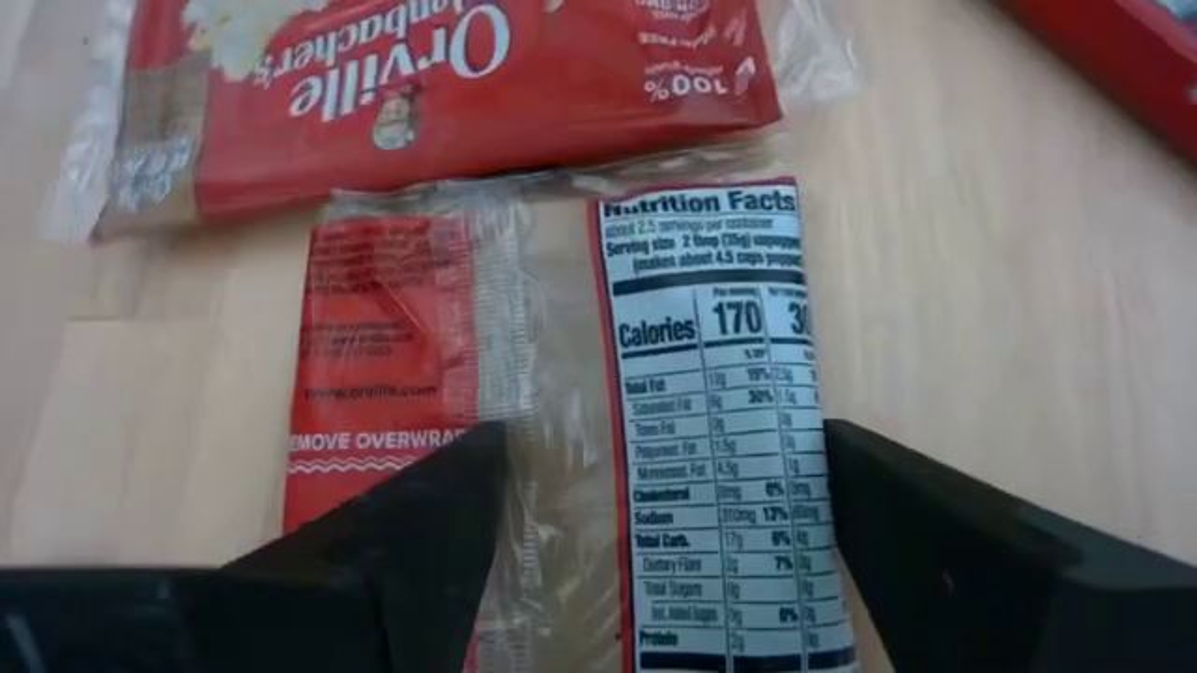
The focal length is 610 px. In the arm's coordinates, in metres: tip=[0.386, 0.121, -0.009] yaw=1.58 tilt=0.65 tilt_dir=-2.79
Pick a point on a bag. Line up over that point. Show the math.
Bag: at (560, 374)
Spot straight below the gripper: (660, 443)
Gap right in the image ≈ -0.017 m
Gap up in the image ≈ 0.011 m
Image right, in the arm's axes = (cos(yaw), sin(yaw)) = (cos(1.58), sin(1.58)) = (-0.009, 1.000)
Image up, in the arm's axes = (-sin(yaw), cos(yaw)) = (-1.000, -0.009)
Move = gap right × image right + gap up × image up = -0.017 × (-0.009, 1.000) + 0.011 × (-1.000, -0.009) = (-0.011, -0.017) m
Goal = tip + move = (0.386, 0.121) + (-0.011, -0.017) = (0.375, 0.104) m
Length of the move = √((-0.011)² + (-0.017)²) = 0.02025 m
Lined up to begin with (within 0.02 m)? 0.02025 ≥ 0.02, so no
